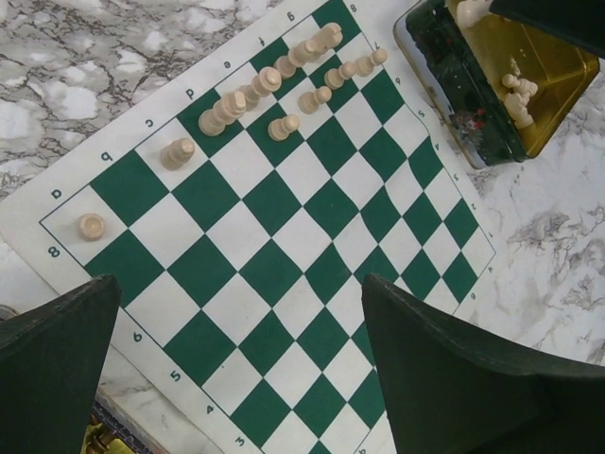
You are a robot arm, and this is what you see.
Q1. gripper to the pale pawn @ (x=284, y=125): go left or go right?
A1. right

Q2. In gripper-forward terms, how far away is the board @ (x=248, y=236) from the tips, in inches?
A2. 4.3 in

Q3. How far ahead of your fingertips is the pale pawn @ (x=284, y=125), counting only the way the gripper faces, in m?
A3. 0.166 m

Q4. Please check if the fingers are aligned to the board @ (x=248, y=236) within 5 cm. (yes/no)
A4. no

